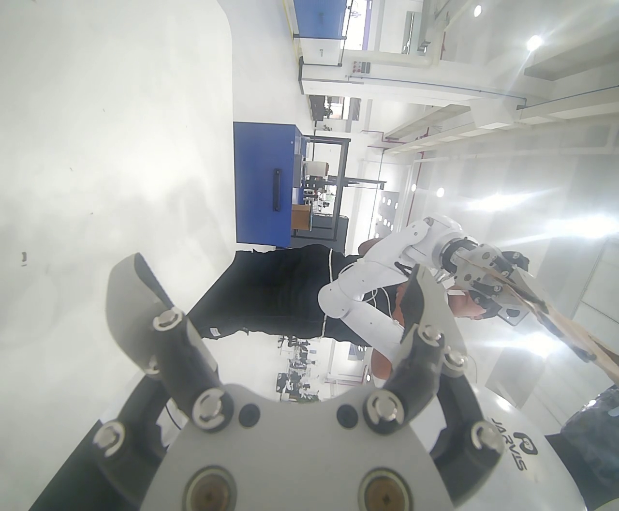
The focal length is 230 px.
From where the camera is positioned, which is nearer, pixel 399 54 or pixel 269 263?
pixel 269 263

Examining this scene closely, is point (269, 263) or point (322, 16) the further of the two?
point (322, 16)

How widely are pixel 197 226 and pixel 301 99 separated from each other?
662.7 cm

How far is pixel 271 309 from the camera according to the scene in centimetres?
93.6

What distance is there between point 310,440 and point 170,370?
42 mm

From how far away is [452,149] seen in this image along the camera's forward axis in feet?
18.999

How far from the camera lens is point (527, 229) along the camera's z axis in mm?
4142

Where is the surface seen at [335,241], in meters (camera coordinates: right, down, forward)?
(0.306, -0.120, 2.015)

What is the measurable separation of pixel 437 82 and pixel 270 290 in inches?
238.27

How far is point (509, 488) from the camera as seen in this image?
237 millimetres

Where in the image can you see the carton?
(566, 323)

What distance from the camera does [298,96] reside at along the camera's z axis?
18.121 ft

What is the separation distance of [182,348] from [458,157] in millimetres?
7293

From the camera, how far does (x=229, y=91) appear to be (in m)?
0.542

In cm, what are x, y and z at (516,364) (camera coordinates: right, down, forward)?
(411.0, 207.0, 413.5)

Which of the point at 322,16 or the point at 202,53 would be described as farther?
the point at 322,16

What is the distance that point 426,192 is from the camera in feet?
21.413

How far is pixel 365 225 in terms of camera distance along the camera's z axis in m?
6.897
